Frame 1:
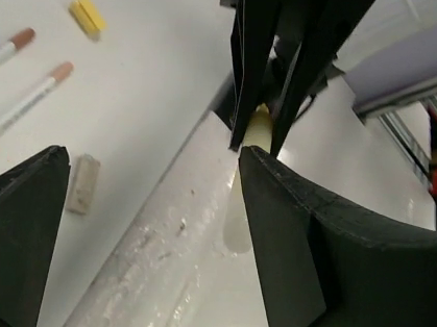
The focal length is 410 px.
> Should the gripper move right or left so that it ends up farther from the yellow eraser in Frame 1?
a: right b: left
a
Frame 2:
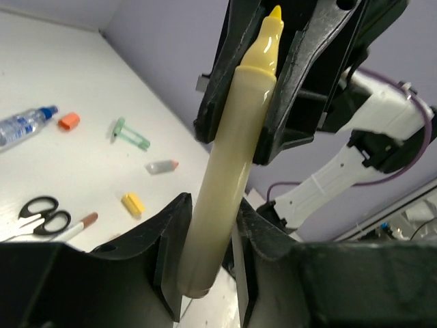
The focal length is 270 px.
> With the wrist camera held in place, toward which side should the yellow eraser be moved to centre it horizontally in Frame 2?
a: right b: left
a
